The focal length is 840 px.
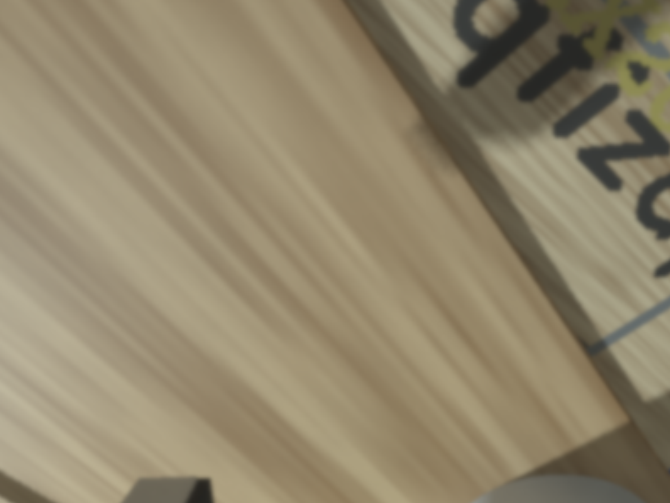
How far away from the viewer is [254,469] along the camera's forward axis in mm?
187

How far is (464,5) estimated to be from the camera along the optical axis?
122 millimetres

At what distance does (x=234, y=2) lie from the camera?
124mm

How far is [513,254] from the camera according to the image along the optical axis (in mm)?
144

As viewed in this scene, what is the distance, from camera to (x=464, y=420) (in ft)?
0.56

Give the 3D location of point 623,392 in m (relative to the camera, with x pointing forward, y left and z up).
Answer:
(0.164, -0.058, -0.028)

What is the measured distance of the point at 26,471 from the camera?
0.20 m

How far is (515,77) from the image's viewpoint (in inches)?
5.01

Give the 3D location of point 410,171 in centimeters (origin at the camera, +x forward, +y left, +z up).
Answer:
(13.7, -1.2, 1.3)

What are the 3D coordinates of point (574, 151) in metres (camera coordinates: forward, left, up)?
(0.133, -0.039, 0.016)

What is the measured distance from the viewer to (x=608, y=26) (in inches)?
4.75

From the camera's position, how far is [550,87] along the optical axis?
0.418 ft
